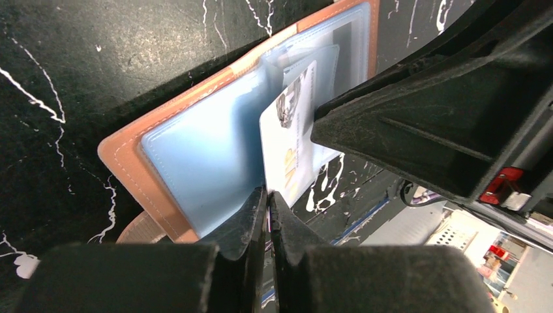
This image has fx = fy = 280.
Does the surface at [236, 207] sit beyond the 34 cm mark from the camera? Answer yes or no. No
